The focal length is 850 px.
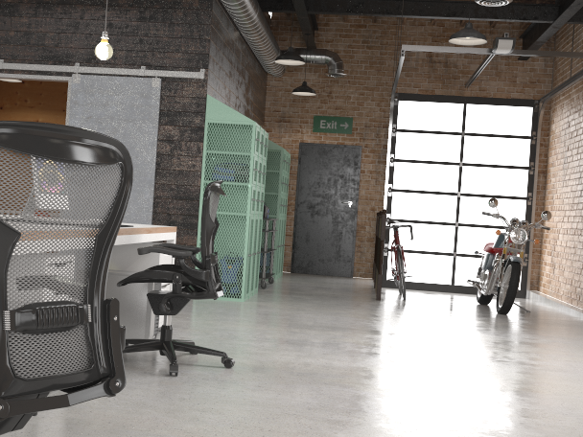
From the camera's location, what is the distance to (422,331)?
732 cm

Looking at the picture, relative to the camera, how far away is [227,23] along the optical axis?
9.63 metres

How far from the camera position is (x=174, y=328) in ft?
21.0

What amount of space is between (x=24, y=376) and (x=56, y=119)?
1264cm

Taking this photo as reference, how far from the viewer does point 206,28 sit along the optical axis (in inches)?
342

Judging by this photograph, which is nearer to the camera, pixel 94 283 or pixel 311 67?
pixel 94 283

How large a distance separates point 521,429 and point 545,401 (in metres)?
0.78

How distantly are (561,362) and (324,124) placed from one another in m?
8.04

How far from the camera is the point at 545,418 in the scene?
13.8 feet

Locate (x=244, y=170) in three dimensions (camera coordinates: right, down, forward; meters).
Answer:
(-0.49, -0.50, 8.67)

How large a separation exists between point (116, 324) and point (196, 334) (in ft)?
13.0

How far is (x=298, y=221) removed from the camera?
13.6m

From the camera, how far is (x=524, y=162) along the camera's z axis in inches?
526

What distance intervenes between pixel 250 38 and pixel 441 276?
5.17 m

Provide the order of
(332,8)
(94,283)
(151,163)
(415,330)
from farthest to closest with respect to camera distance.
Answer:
(332,8), (151,163), (415,330), (94,283)

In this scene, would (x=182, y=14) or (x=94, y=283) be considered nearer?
(x=94, y=283)

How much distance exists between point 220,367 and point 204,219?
2.94ft

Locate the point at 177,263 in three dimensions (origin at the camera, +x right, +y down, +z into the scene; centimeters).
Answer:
(-117, 46, 869)

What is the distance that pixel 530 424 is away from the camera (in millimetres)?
4067

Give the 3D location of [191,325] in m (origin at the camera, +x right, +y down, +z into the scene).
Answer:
(-0.79, 0.84, 6.62)

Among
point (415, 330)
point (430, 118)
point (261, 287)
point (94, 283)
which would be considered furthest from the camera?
point (430, 118)

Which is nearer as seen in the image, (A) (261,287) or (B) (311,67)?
(A) (261,287)

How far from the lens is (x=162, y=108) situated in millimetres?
8709
